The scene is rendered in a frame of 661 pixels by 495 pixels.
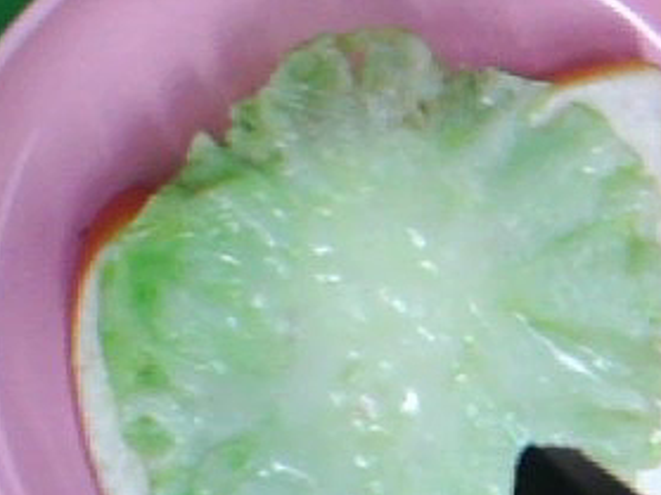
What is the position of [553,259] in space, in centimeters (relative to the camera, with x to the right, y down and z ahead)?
(4.3, 0.2, 23.8)

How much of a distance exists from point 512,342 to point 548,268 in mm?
16

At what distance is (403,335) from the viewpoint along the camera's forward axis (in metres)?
0.24

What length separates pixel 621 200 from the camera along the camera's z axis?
242mm

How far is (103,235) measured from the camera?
0.777ft

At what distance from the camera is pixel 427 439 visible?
9.52 inches

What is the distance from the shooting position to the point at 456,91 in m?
0.23

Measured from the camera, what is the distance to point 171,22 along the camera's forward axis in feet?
0.77

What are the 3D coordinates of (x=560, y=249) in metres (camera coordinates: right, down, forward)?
(0.045, 0.000, 0.239)

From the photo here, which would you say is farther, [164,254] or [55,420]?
[55,420]

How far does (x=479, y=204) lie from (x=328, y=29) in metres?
0.05

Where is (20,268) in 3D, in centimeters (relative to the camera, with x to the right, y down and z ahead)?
(-6.5, 0.5, 23.9)

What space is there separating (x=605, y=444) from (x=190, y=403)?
3.33 inches

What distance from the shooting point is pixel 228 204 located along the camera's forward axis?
229mm

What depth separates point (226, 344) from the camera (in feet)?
0.77

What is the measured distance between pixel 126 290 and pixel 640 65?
0.11m

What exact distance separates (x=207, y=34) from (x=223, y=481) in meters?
0.09

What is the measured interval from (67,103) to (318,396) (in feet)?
0.26

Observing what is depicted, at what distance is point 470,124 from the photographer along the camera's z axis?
0.771ft
